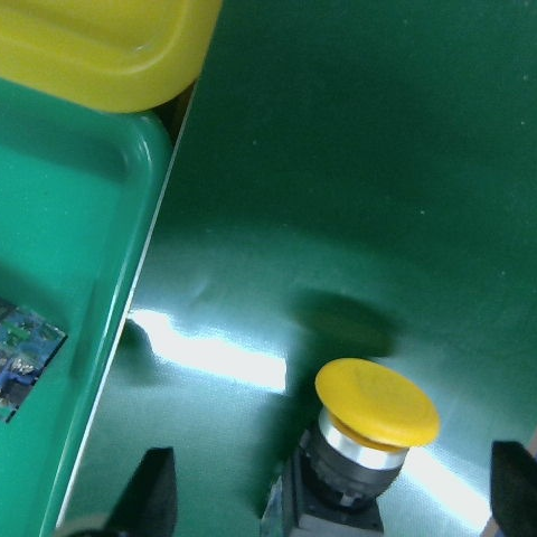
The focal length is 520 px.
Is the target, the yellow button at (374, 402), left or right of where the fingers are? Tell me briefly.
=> Right.
